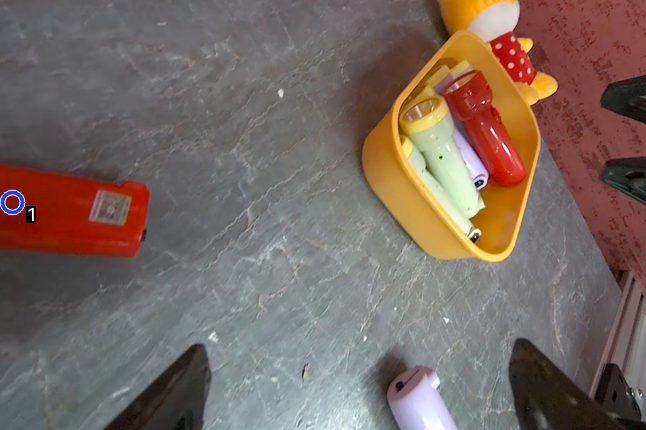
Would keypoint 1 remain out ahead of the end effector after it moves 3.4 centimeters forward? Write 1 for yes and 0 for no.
1
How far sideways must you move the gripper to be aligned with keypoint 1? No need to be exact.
left by 16 centimeters
